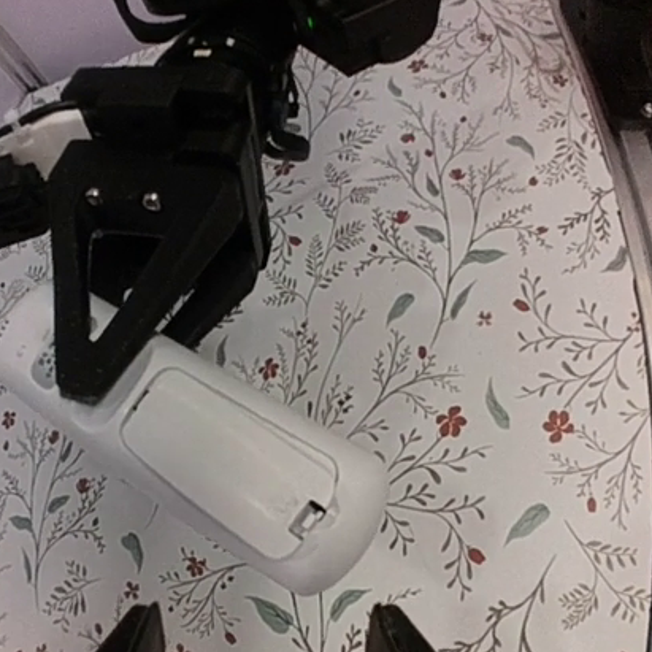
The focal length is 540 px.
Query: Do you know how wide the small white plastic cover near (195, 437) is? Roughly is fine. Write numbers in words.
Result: Three centimetres.
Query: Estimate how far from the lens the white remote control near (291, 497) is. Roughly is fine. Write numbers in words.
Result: Fourteen centimetres.
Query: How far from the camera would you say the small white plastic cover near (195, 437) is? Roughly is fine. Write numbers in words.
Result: Fifteen centimetres.
